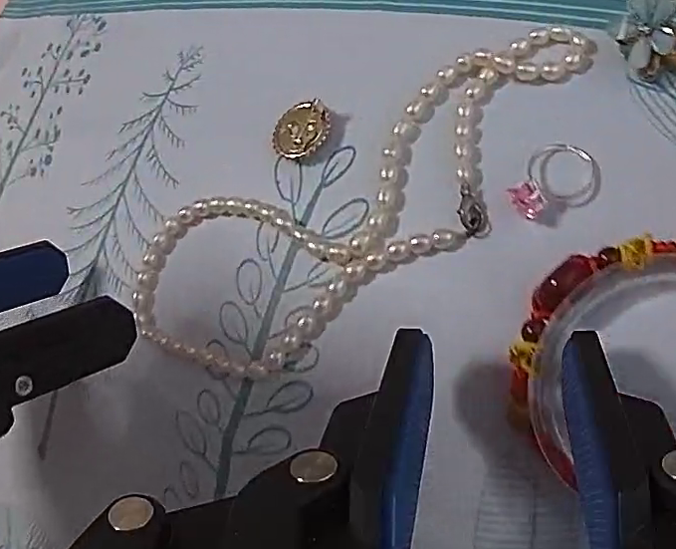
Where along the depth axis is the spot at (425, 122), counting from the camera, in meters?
0.164 meters
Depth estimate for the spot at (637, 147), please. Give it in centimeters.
13.3 centimeters
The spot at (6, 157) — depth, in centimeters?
27.5 centimeters
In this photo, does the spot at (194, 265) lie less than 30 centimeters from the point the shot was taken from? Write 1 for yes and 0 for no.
1
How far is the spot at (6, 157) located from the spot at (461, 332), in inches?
9.9 inches
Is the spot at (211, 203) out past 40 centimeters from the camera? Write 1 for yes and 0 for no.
0
